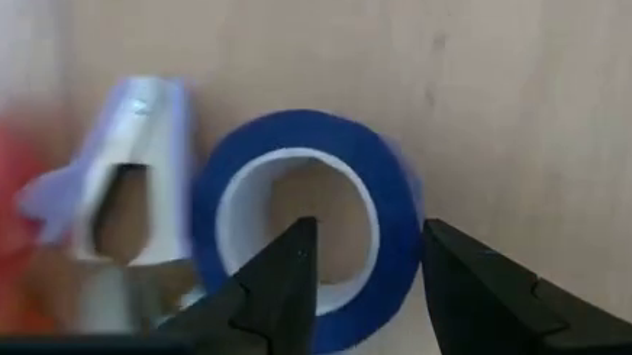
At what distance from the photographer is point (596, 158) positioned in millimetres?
138

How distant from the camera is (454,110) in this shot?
0.14 m

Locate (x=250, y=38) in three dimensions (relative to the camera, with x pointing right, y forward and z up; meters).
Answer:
(-0.020, 0.145, 0.043)

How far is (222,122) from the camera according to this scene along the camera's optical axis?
0.484 feet

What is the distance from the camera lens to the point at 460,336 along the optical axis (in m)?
0.08

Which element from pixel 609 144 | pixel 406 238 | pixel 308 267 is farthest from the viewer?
pixel 609 144

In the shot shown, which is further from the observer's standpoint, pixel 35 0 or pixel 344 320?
pixel 35 0

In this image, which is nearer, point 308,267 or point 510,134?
point 308,267

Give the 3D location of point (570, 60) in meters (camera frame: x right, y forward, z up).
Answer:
(0.077, 0.137, 0.035)

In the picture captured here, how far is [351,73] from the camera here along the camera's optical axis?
0.469 ft

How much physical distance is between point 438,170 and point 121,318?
10.1 cm

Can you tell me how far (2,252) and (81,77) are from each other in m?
0.06

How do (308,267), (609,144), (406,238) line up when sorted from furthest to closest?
1. (609,144)
2. (406,238)
3. (308,267)

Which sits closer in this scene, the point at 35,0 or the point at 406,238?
the point at 406,238

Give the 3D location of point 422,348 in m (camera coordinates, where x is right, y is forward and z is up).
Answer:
(0.033, 0.147, -0.053)

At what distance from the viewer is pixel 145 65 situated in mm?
149

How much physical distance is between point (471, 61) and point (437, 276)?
2.96 inches

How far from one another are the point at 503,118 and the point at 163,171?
0.327 feet

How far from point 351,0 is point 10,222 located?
111mm

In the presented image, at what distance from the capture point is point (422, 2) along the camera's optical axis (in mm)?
139

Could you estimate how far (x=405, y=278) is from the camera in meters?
0.11

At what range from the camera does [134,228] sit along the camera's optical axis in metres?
0.13
